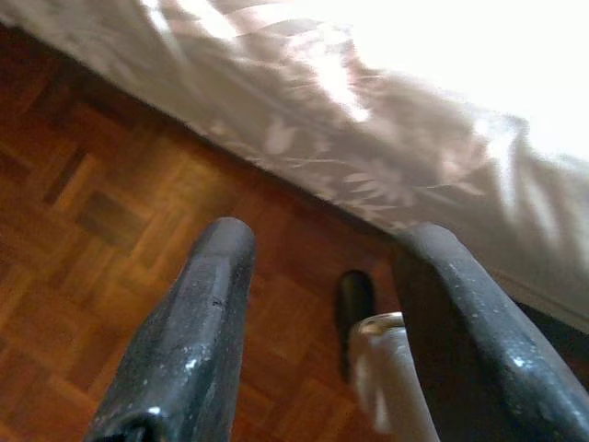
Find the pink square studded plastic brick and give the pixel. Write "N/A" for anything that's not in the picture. N/A
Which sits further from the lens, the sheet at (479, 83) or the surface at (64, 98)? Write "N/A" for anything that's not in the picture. The surface at (64, 98)
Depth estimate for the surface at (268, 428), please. Approximately 681 millimetres
